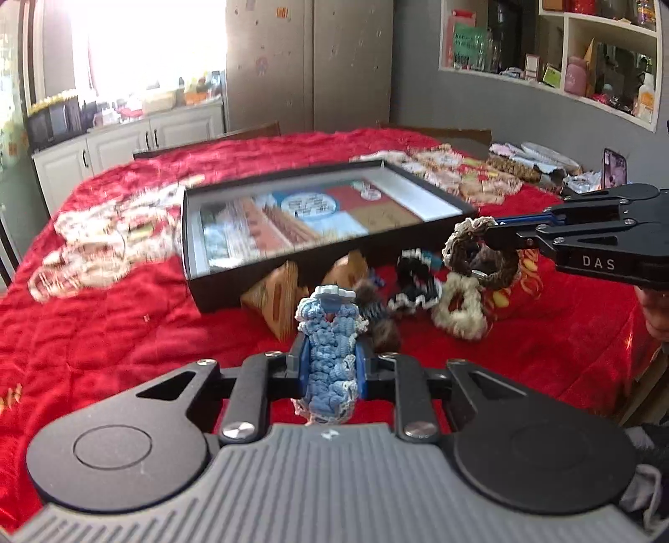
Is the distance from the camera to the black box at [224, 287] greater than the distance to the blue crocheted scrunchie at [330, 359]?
Yes
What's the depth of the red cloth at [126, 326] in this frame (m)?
Roughly 0.232 metres.
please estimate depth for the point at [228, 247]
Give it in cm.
Roughly 32.3 centimetres.
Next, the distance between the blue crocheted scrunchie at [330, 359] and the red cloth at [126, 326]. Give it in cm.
roughly 20.9 centimetres
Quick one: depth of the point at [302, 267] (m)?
The camera is 0.265 metres from the point at [302, 267].
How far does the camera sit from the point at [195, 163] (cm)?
About 59.1 centimetres.
